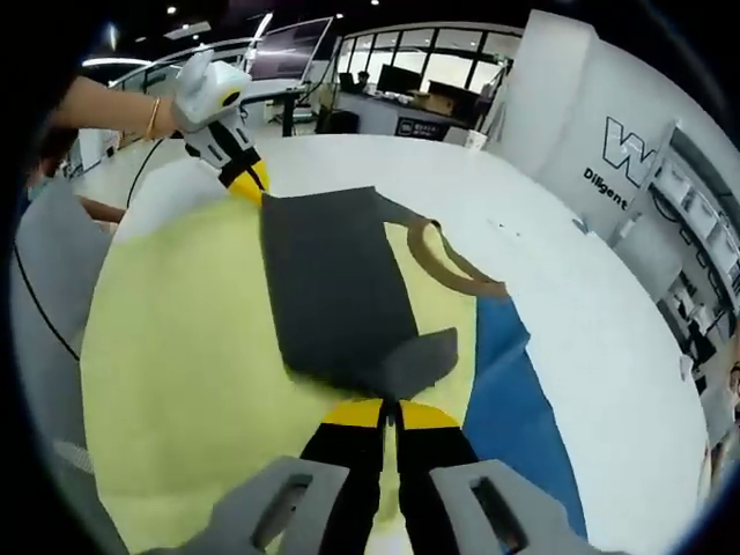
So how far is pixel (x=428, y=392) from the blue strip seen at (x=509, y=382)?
About 3.1 inches apart.
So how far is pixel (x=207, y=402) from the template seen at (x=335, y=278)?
~5.9 inches
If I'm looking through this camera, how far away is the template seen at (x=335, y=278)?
Approximately 8.4 inches.
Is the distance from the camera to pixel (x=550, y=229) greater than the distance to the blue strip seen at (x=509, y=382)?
yep
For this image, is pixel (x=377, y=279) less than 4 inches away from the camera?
nope
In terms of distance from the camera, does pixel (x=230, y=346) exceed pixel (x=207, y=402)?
yep
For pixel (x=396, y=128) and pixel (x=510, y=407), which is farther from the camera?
Pixel (x=396, y=128) is further away.
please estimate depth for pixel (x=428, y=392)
The depth is 6.5 inches.
